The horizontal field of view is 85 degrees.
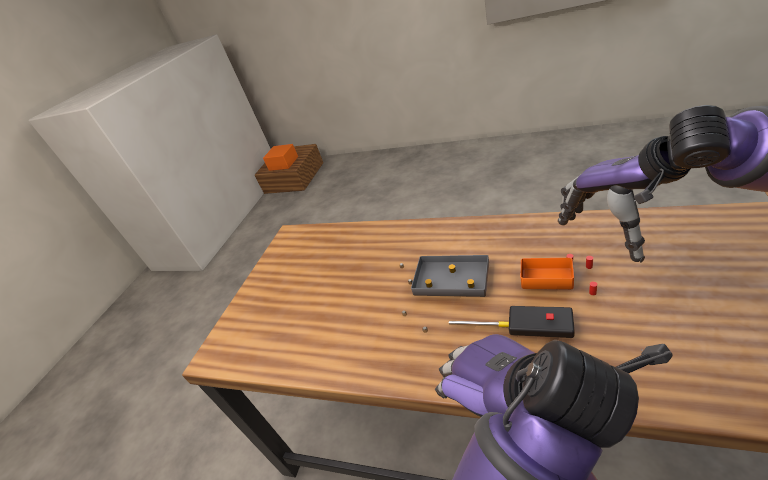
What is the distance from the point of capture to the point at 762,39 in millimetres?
2828

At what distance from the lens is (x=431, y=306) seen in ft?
4.433

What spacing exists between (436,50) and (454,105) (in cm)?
48.5

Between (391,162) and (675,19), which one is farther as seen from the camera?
(391,162)

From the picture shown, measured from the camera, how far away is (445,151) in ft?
12.398

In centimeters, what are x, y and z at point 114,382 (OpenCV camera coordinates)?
(-166.5, 88.0, 260.0)

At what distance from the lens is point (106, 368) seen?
271.6cm

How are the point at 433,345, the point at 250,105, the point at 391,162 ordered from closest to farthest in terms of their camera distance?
the point at 433,345 < the point at 391,162 < the point at 250,105

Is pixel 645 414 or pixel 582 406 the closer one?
pixel 582 406

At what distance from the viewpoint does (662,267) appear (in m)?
1.239

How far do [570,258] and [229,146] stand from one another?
311.6 centimetres

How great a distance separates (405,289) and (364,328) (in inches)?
7.82

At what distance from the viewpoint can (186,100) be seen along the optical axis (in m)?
3.184

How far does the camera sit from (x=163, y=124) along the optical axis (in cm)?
298.3

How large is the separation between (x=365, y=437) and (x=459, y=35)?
2.925 m

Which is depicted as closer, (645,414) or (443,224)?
(645,414)

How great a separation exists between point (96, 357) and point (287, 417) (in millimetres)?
1623

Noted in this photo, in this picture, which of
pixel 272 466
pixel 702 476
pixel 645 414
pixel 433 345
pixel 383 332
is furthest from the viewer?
pixel 272 466

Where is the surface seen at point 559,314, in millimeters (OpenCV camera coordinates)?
(487, 207, 1167)

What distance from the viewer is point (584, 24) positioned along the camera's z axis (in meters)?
3.028

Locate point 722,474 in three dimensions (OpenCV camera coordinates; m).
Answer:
(1.189, 0.824, 1.479)

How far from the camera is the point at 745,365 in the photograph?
3.186 feet

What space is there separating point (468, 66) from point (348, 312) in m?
2.716
